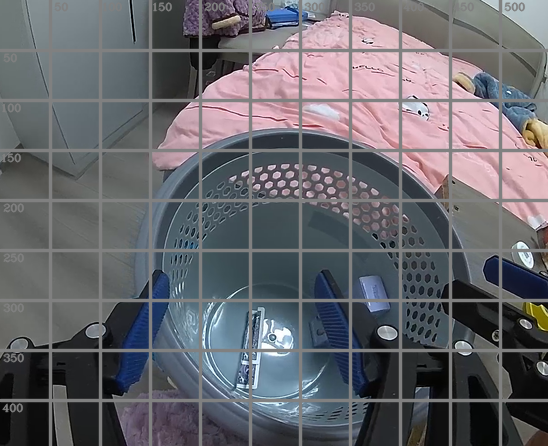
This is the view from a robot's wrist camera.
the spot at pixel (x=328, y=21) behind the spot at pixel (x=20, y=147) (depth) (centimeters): 37
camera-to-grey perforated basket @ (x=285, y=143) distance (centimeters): 26
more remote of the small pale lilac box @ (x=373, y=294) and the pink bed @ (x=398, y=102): pink bed
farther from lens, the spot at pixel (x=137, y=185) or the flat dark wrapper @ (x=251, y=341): spot at pixel (x=137, y=185)
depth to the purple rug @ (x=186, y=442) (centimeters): 21
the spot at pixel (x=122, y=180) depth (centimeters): 104
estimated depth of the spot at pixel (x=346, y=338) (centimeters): 8
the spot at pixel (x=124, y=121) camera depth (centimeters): 117
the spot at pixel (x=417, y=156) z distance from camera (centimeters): 47
